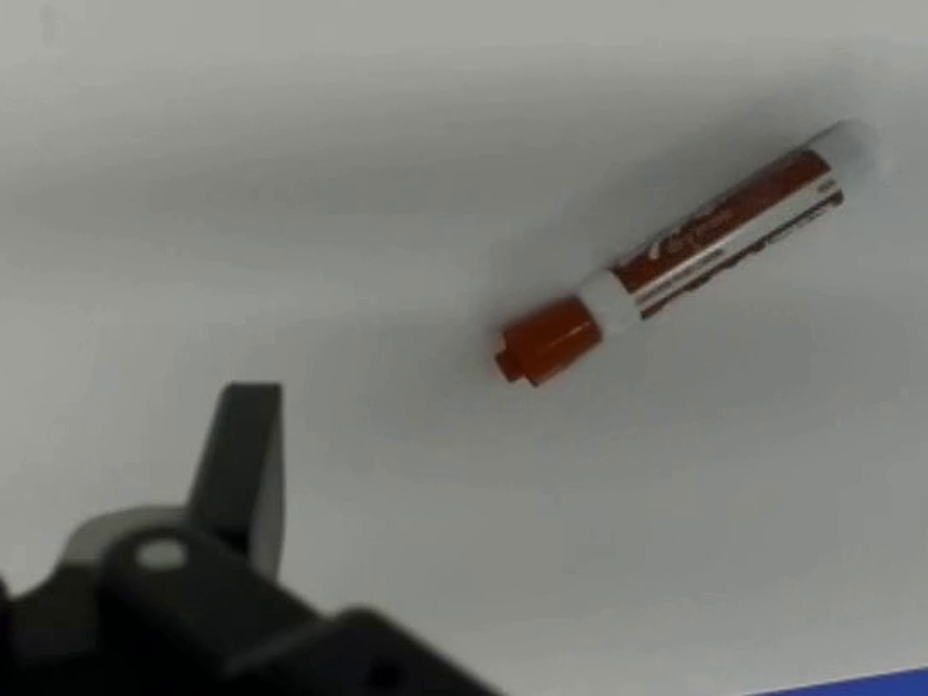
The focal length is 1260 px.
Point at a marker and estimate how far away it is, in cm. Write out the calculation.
Position in the image: (801, 186)
Opposite edges: (502, 369), (873, 142)
Span in the image = sqrt((873 - 502)^2 + (369 - 142)^2) = 435 px
Physical span: about 12.3 cm
Distance from the camera = focal length * physical span / span in the image = 1260 * 12.3 / 435 = 35.6 cm
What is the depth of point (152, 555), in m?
0.114
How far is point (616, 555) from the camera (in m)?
0.391
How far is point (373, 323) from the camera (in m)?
0.340
